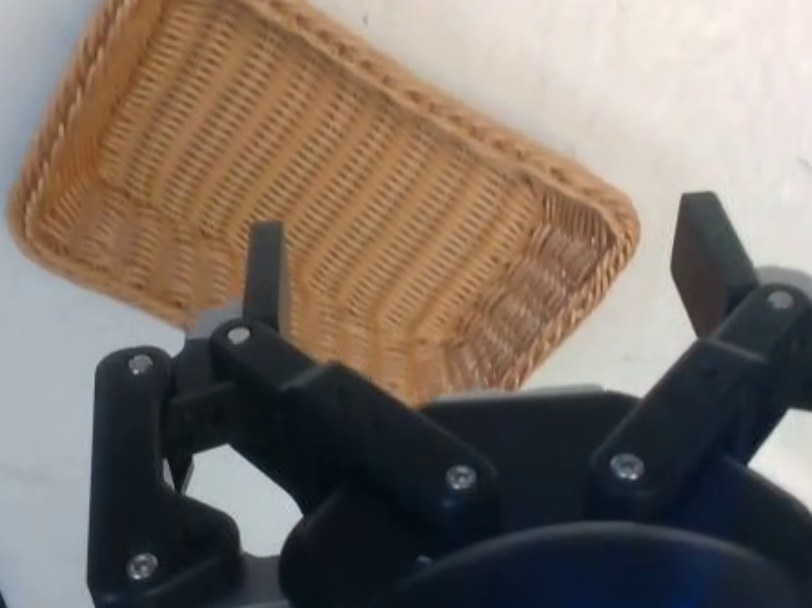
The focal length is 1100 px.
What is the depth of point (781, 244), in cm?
65.7
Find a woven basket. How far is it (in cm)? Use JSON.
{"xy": [454, 246], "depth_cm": 63.6}
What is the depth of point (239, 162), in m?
0.598
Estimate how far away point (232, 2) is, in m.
0.538
